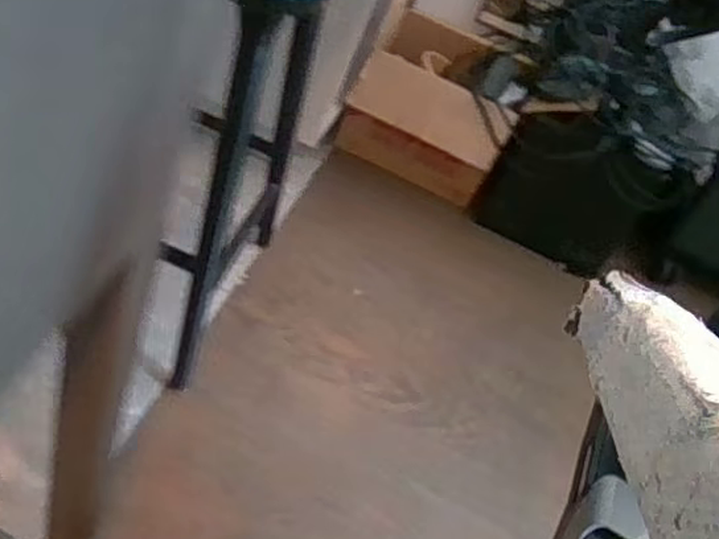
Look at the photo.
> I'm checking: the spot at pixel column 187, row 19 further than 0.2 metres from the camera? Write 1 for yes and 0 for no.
1
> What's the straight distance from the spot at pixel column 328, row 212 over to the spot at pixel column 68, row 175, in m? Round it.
1.40 metres.
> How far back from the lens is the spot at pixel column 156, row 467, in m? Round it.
1.07 metres.
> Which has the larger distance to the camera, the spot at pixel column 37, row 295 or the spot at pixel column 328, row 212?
The spot at pixel column 328, row 212.
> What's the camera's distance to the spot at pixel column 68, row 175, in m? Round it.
0.35 metres.
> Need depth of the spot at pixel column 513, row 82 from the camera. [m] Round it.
1.84 metres.
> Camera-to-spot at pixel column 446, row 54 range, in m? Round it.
2.00 metres.
